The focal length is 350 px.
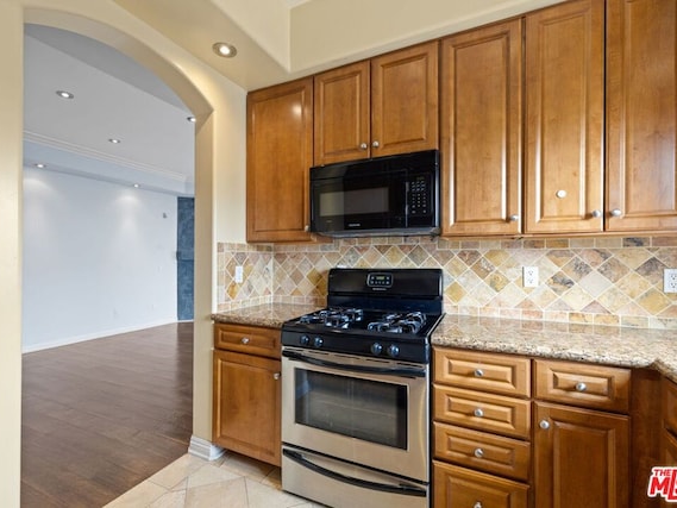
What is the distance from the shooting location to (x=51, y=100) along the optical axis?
10.0ft

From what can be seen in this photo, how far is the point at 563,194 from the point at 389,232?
2.85 ft

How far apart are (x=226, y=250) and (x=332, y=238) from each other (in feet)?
2.39

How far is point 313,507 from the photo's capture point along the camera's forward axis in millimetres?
1819

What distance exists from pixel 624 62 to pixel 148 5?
2.19 metres

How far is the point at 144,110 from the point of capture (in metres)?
3.33

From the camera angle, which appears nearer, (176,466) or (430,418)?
(430,418)

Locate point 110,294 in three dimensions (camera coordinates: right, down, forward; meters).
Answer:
(-3.75, 0.66, 5.55)

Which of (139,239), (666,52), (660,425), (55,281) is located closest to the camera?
(660,425)

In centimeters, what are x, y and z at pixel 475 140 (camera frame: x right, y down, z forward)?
(70, -59, 183)

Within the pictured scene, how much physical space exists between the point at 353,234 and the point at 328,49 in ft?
3.71

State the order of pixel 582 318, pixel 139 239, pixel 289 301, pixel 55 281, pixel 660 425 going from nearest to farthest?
1. pixel 660 425
2. pixel 582 318
3. pixel 289 301
4. pixel 55 281
5. pixel 139 239

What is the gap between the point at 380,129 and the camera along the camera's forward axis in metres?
2.05

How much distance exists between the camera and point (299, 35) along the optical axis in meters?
2.17

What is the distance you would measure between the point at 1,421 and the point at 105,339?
470 cm

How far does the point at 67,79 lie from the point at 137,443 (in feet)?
9.21

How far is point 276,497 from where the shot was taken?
1.88m

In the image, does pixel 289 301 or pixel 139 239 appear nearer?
pixel 289 301

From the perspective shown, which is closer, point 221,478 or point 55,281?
point 221,478

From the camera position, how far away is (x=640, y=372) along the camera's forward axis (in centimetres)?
132

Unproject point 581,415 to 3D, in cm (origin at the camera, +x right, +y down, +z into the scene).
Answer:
(93, 62, 138)

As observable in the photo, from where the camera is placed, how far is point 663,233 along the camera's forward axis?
155cm

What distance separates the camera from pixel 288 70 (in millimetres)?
2190
